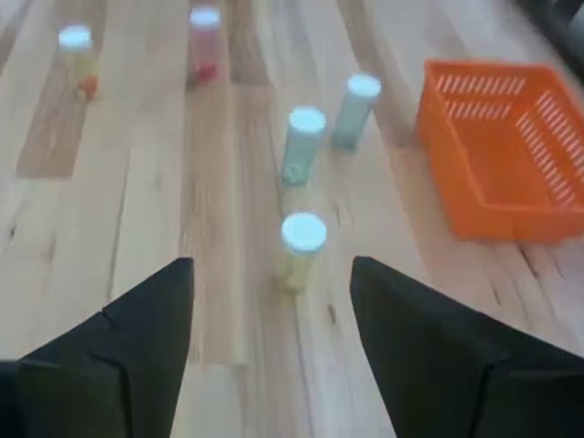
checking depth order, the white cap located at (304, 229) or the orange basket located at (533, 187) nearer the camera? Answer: the white cap
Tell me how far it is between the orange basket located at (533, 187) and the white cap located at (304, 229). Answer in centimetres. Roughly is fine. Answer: Close to 23 centimetres.
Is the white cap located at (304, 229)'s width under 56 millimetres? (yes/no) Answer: Yes
